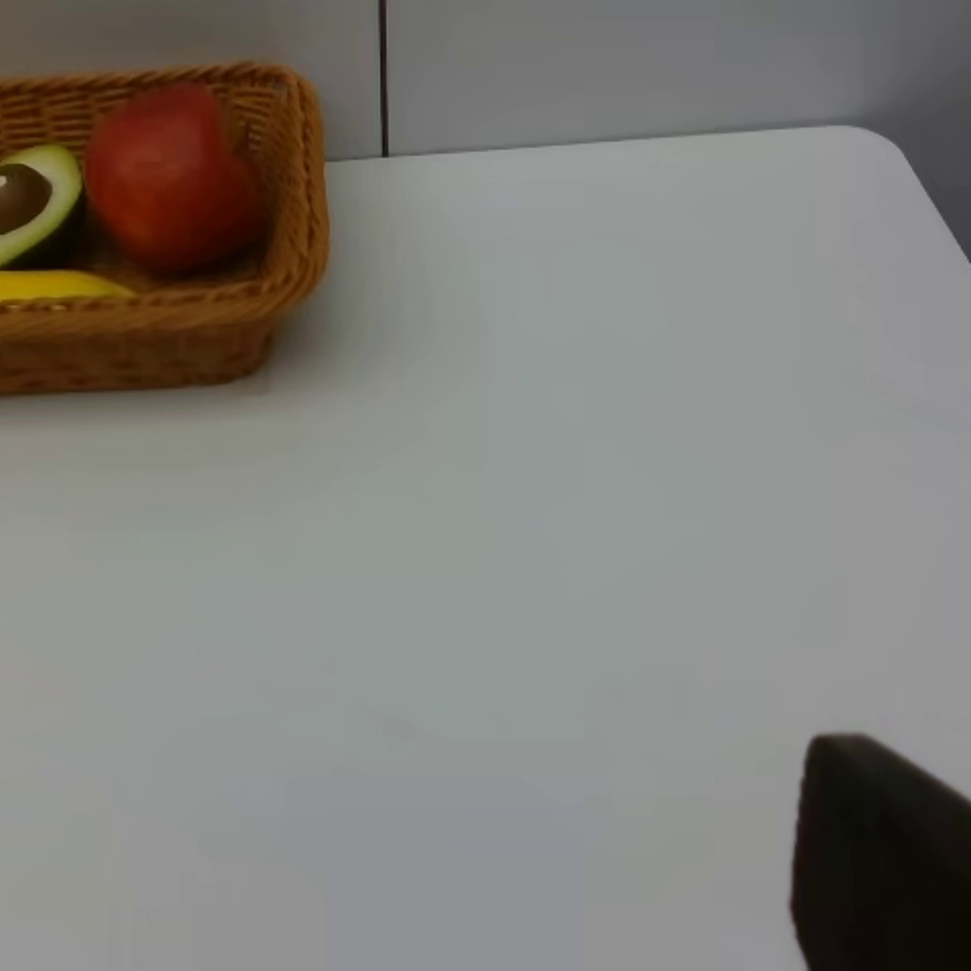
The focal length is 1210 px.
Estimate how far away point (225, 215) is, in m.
0.55
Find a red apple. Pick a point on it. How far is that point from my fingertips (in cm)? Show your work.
Where the fingertips would meet: at (370, 805), depth ≈ 12.0 cm
Red apple: at (170, 166), depth ≈ 53.1 cm
Forward = object depth - fingertip depth = 53.1 - 12.0 = 41.1 cm
Right of the fingertips ≈ -7.1 cm
Down from the fingertips ≈ -17.2 cm
Total distance = √(forward² + right² + down²) = √(41.1² + (-7.1)² + (-17.2)²) = 45.1 cm
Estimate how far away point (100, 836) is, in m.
0.40
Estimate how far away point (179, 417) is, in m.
0.53
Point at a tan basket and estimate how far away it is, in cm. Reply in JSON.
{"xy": [189, 332], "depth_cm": 49.1}
